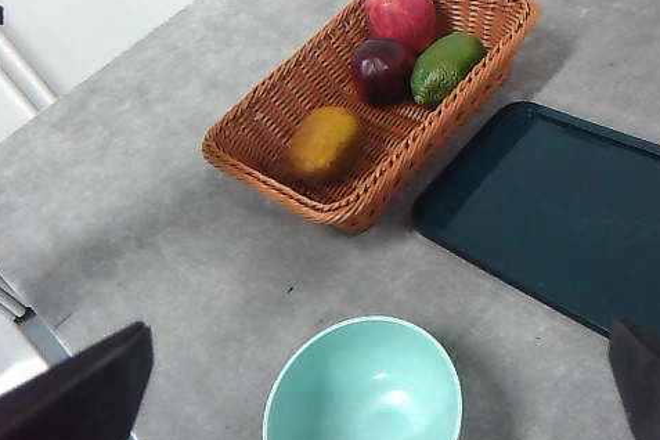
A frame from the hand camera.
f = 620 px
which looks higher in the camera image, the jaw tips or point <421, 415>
the jaw tips
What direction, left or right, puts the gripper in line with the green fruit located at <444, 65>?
right
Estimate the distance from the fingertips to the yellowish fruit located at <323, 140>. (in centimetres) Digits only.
41.7
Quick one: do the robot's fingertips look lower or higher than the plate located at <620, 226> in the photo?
lower
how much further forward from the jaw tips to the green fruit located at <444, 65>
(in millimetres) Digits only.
442
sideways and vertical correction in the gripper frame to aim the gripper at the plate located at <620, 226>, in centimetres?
right by 17.5 / down by 11.8
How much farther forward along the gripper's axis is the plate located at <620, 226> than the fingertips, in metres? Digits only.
0.311
